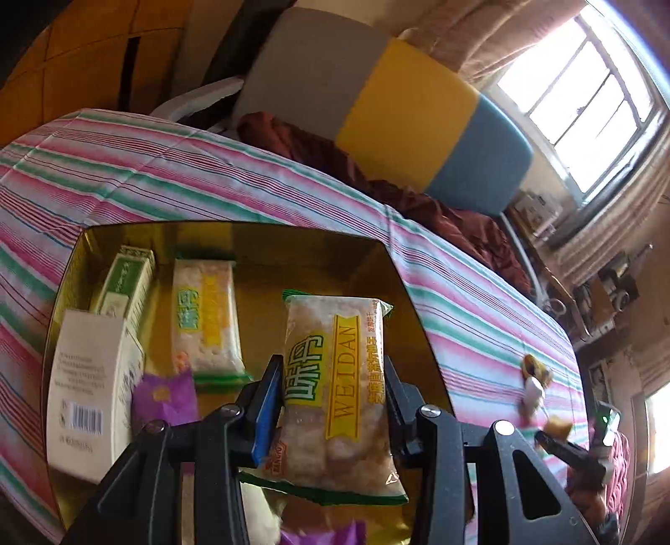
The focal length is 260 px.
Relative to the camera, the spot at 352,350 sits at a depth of 0.100 metres.
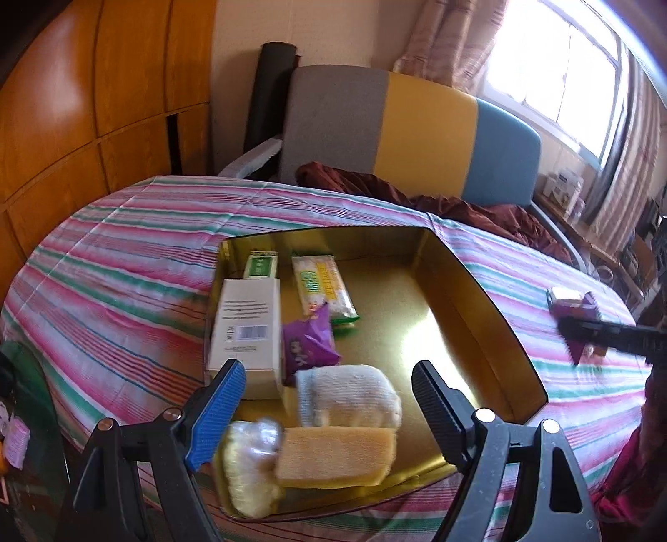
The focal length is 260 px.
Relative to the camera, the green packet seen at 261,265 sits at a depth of 0.271 metres.
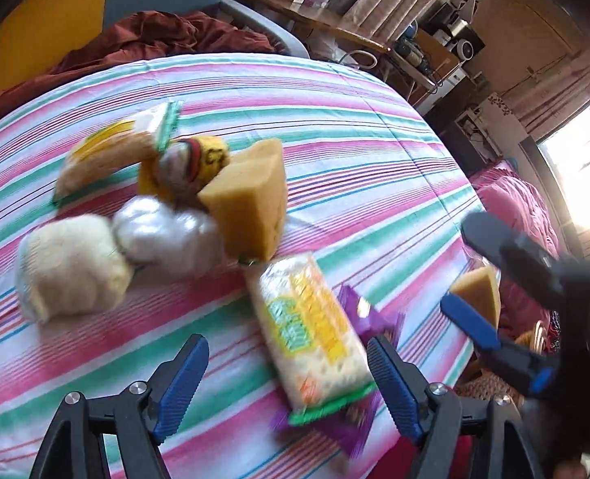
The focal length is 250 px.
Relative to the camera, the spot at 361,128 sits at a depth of 0.325 metres.
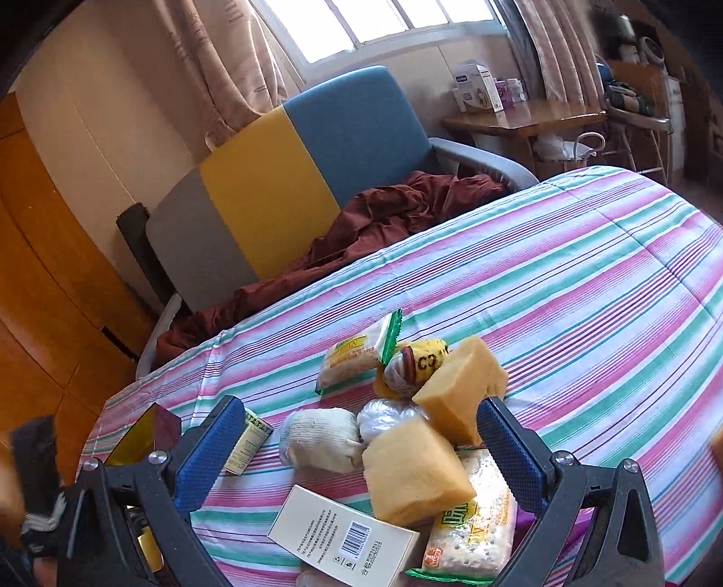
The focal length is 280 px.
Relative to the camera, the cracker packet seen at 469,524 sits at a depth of 0.117 metres.
